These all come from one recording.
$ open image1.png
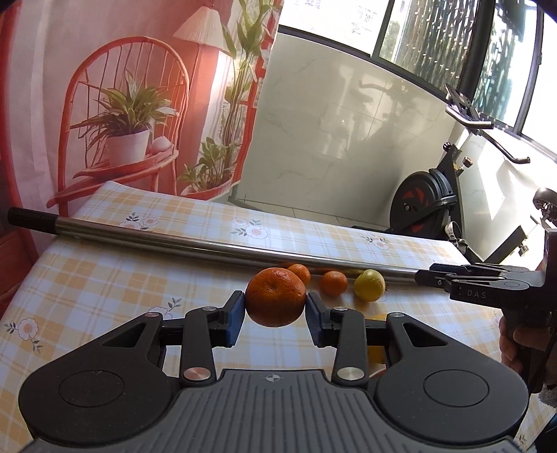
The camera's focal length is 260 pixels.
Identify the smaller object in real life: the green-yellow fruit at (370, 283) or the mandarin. The mandarin
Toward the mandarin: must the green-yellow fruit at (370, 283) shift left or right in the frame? Left
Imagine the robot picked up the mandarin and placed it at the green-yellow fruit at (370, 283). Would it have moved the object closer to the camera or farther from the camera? Farther
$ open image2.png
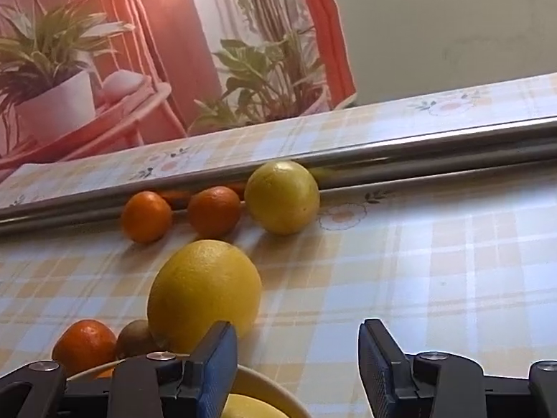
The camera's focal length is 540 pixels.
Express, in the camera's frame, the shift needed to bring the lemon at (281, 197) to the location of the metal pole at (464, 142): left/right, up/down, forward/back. Right: 4.6 inches / up: 1.4 inches / forward: 0.2 inches
